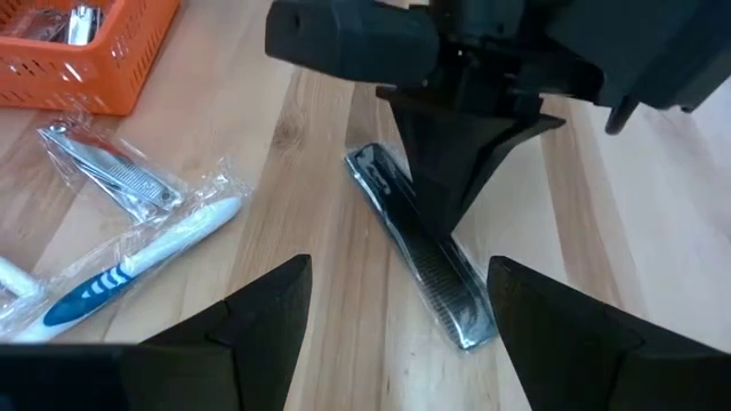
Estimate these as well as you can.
Prompt: How far left/right must the TCP travel to sit in line with the orange tray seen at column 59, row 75 in mm?
Response: left: 163 millimeters

Prompt: How much further along its pointing direction must the tool tip go to reach the level of the orange tray in mm?
Response: about 98 millimeters

Prompt: To have my jaws aim straight at the orange tray, which way in my camera view: up or down?
Response: up

